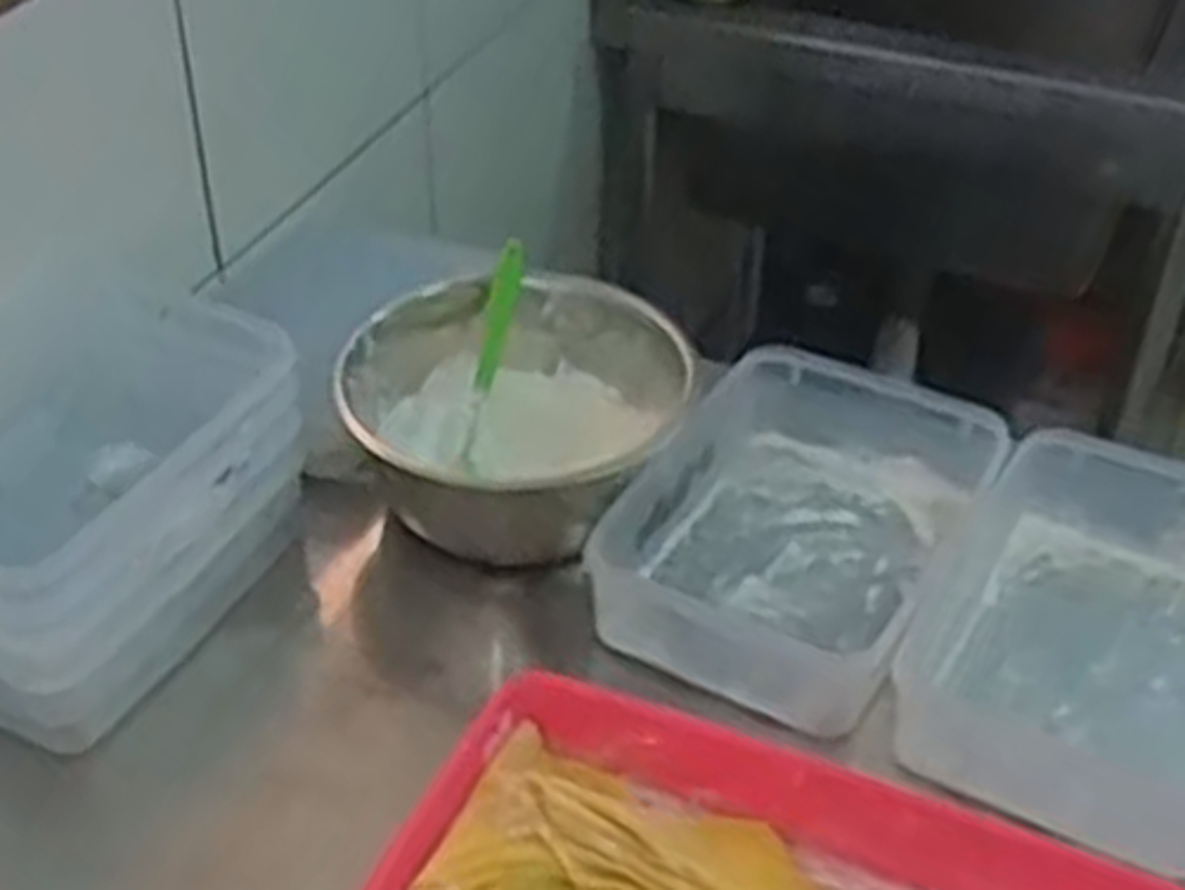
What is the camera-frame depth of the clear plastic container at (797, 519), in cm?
90.6
